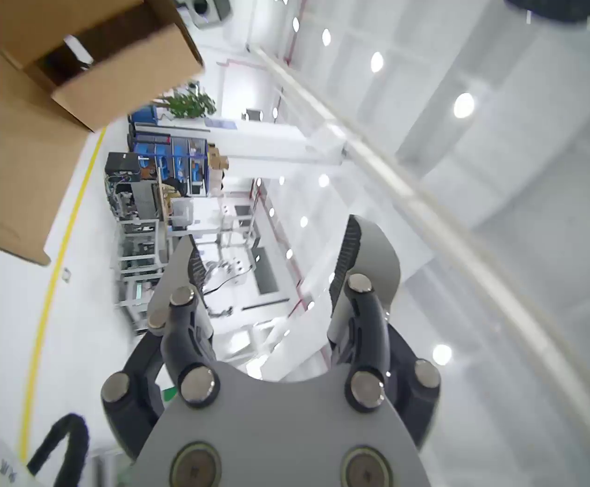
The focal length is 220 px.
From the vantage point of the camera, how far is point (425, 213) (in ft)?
12.517

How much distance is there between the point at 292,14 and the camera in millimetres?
6257

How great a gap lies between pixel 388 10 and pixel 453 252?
5.352 meters

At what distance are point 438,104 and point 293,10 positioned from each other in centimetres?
550.1

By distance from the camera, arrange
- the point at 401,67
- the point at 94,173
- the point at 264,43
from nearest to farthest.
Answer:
the point at 94,173
the point at 401,67
the point at 264,43

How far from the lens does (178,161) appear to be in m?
4.495

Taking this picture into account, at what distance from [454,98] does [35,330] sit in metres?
6.752

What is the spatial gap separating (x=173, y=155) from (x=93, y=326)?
3382 mm

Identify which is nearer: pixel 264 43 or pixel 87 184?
pixel 87 184

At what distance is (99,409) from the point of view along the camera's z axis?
2.216 meters

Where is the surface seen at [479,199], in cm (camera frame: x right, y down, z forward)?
(338.7, -78.4, 407.7)

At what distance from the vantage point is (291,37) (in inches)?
264.56

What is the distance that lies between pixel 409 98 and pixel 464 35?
1317 millimetres

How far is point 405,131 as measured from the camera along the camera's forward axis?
4767 mm

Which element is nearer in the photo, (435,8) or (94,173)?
(94,173)

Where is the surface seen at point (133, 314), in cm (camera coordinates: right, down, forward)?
(-258.3, 114.4, 341.2)

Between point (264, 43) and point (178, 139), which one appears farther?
point (264, 43)

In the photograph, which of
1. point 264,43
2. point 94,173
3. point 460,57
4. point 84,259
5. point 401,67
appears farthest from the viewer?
point 264,43

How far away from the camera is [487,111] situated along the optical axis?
3.763m

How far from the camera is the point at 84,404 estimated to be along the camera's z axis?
75.48 inches

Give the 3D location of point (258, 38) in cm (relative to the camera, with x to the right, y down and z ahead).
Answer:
(-115.5, -634.8, 647.9)

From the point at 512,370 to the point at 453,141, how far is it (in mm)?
4676

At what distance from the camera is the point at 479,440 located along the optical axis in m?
4.707
